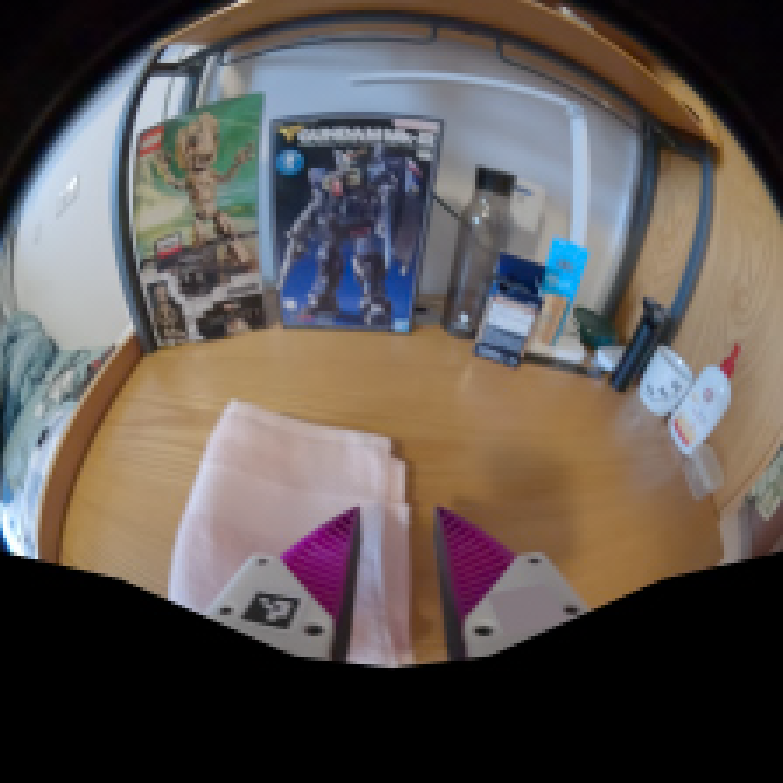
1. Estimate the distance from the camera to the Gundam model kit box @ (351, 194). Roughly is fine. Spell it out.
Twenty-nine centimetres
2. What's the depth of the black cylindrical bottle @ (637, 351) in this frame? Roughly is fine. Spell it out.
Thirty-six centimetres
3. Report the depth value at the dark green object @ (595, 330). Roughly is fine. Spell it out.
Forty-seven centimetres
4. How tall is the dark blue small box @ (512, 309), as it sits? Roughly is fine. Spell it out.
Fourteen centimetres
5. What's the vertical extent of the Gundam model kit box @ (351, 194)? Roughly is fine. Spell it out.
Twenty-eight centimetres
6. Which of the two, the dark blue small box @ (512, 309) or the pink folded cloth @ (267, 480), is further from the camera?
The dark blue small box
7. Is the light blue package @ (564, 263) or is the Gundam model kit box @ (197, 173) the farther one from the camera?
The light blue package
